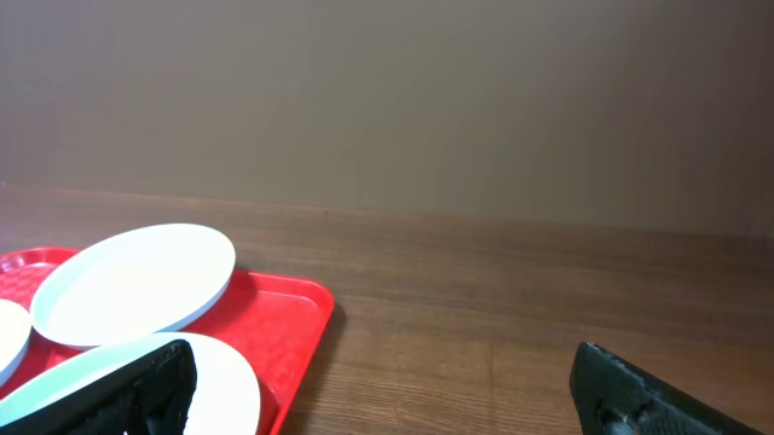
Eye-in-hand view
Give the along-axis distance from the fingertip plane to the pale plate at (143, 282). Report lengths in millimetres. 279 mm
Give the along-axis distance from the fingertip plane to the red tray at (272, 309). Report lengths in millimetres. 248 mm
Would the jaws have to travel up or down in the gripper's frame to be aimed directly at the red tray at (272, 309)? down
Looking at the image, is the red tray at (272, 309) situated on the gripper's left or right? left
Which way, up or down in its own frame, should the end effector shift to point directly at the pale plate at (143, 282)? down
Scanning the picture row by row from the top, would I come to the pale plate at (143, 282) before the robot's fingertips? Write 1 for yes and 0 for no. 1
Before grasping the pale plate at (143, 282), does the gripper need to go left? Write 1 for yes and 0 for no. 1
